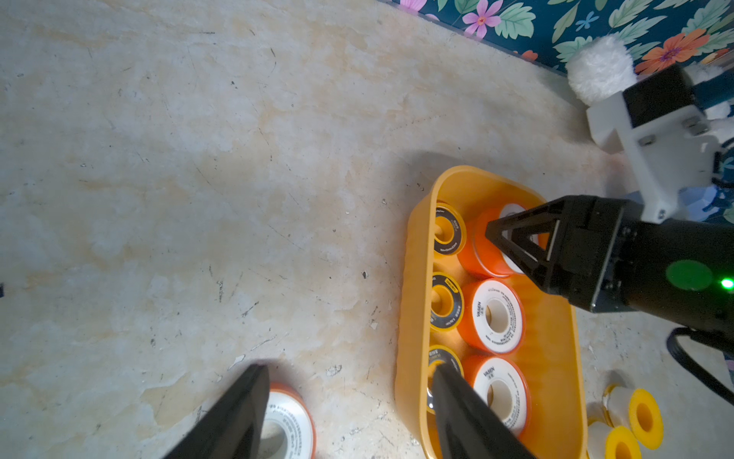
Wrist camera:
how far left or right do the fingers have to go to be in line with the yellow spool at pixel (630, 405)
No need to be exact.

Right 315 mm

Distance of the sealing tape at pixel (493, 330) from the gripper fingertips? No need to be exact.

220 mm

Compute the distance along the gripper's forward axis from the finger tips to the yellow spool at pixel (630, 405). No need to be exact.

114 mm

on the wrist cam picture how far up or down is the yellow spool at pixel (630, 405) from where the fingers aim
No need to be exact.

Down 213 mm

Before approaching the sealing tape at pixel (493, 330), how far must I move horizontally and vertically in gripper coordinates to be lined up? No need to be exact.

Right 139 mm / down 115 mm

